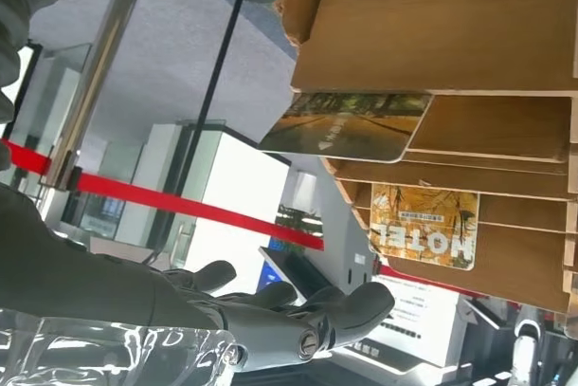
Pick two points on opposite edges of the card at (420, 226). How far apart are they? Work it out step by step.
Real span: about 4.9 cm
Endpoints: (369, 221), (477, 232)
Span in pixels = sqrt((477 - 369)^2 + (232 - 221)^2) = 109 px
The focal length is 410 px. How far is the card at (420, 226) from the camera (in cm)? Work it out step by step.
Distance = focal length * real span / span in pixels = 410 * 4.9 / 109 = 18.4 cm
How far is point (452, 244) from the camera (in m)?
0.18
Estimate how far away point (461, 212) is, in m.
0.17
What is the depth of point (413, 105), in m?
0.12
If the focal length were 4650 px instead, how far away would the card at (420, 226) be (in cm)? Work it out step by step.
Distance = focal length * real span / span in pixels = 4650 * 4.9 / 109 = 209.0 cm
